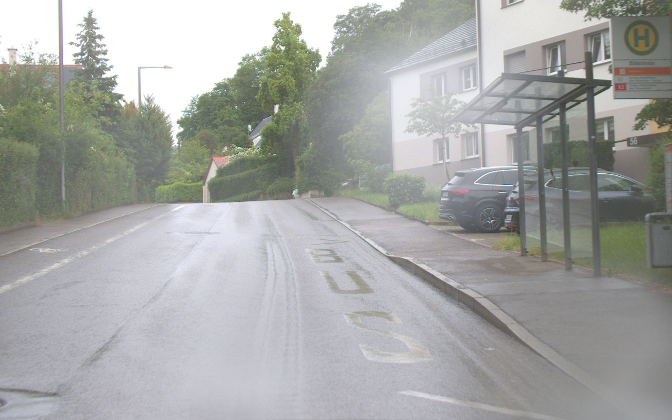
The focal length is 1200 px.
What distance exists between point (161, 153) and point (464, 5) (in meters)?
18.6

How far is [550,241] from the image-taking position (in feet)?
70.2

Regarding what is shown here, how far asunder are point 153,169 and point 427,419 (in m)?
59.8

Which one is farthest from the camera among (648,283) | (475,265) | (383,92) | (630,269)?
(383,92)

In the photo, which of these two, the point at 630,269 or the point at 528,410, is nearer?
the point at 528,410

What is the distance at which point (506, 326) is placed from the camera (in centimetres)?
1240

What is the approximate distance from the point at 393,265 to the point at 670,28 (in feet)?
26.9

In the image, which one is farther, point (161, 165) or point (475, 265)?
point (161, 165)

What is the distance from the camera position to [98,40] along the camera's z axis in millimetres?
59708

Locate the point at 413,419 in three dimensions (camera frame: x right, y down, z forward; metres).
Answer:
(0.52, 1.38, 7.84)

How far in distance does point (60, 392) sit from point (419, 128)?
126 feet

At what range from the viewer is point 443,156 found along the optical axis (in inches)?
2030

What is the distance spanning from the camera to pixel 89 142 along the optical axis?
4126 cm

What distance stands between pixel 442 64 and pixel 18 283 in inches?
1417

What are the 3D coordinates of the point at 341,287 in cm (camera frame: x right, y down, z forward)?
(10, 117, 1713)

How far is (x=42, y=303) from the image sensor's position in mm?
14877

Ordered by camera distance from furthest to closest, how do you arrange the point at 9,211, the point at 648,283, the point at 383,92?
the point at 383,92 → the point at 9,211 → the point at 648,283

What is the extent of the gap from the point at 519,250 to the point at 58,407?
15751mm

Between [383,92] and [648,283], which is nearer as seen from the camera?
[648,283]

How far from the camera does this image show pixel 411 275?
18.9 metres

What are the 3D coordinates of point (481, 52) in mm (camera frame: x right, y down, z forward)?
(6053, -6224, 49080)

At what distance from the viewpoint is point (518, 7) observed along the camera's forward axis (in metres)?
41.4

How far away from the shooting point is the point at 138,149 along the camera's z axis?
59.4 meters
